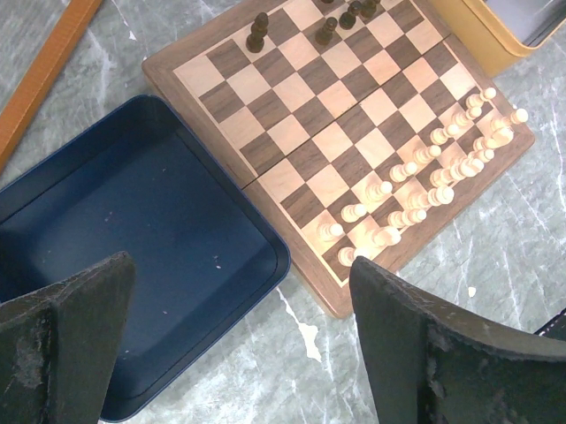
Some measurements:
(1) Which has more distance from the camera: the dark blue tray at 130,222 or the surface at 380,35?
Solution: surface at 380,35
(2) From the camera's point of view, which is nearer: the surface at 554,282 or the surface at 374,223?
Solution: surface at 374,223
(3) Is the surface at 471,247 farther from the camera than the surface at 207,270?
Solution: Yes.
